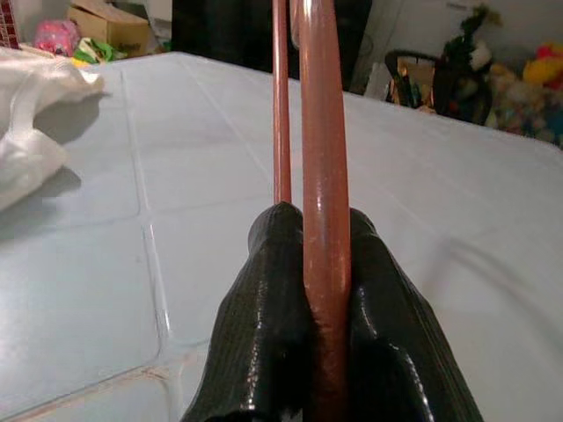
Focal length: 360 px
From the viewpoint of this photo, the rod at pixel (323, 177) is 68 millimetres away.
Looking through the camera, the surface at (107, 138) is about 336 millimetres away.
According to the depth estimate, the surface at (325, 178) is 68 millimetres from the camera.
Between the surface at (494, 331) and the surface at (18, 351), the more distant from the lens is the surface at (494, 331).
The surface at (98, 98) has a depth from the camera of 427 millimetres.
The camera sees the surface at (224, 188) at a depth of 298 millimetres.
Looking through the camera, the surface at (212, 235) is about 242 millimetres away.
